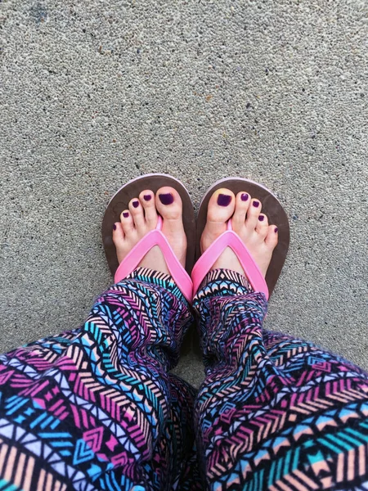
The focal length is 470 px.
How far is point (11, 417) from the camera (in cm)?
29.9
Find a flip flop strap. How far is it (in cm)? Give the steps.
Position in the image: (167, 254)
Edges: (132, 248), (192, 283)
Apparent span = sqrt((192 - 132)^2 + (283 - 248)^2) = 69 px
Actual span ≈ 7.8 cm
Depth = focal length * actual span / apparent span = 470 * 7.8 / 69 = 53.1 cm
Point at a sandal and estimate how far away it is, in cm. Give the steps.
Position in the image: (153, 234)
Edges: (130, 182), (189, 301)
Apparent span = sqrt((189 - 130)^2 + (301 - 182)^2) = 133 px
Actual span ≈ 15.0 cm
Depth = focal length * actual span / apparent span = 470 * 15.0 / 133 = 53.0 cm
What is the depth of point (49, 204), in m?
0.509
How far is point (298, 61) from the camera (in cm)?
46.4
